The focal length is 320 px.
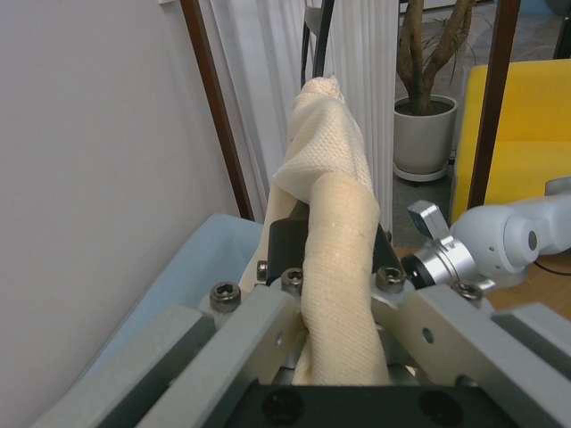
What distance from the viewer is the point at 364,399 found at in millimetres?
74

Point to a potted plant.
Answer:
[425,134]

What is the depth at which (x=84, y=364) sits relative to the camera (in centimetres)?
54.5

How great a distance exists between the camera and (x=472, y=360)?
83 millimetres

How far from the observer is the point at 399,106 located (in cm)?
200.0

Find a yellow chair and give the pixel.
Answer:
(526, 134)
